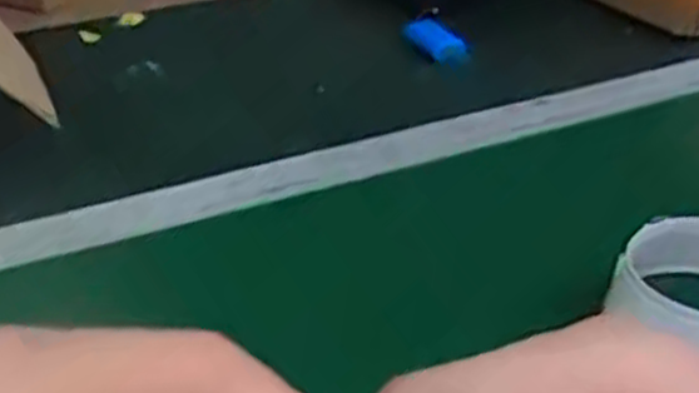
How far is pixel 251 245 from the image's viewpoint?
1091mm

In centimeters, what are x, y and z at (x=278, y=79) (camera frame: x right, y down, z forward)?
(-7.4, -12.0, 102.4)

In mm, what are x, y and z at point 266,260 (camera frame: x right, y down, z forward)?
(-93, 72, 1094)

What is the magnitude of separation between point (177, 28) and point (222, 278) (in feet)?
0.915

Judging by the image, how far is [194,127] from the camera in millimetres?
1073

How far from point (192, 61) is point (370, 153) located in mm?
307

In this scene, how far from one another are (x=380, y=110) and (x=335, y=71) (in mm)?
64

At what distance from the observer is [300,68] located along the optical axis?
3.322 feet

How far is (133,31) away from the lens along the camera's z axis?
1065 mm

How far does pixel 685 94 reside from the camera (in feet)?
3.261

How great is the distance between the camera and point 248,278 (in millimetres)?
1105

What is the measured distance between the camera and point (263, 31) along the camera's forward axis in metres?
1.028

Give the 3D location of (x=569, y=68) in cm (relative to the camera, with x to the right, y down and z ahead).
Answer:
(24.0, -13.9, 110.0)

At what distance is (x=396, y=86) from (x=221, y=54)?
0.203 m

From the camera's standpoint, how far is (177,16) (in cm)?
105.6

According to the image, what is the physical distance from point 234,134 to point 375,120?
170mm

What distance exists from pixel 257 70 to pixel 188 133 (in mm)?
110

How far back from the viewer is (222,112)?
105.9cm
